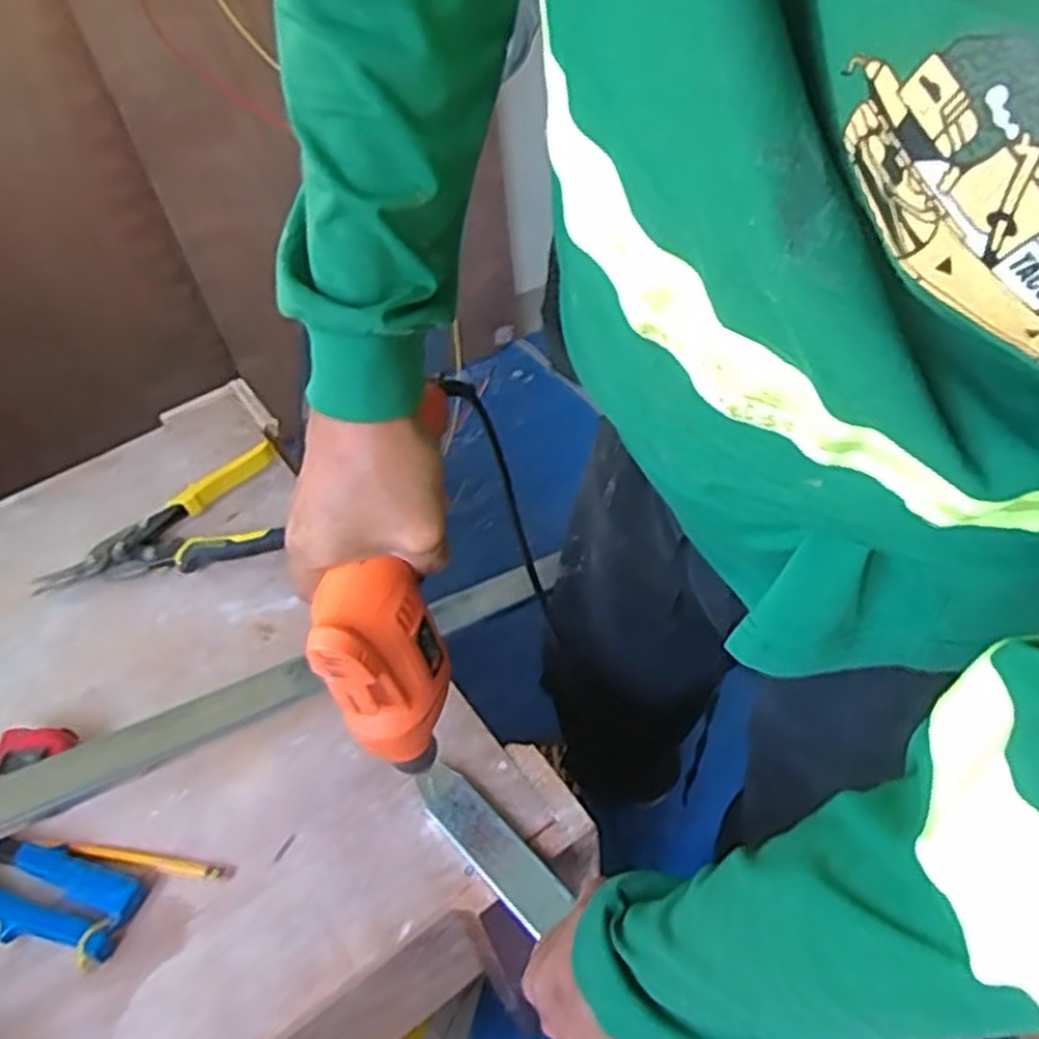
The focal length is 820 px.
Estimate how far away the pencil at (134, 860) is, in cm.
60.4
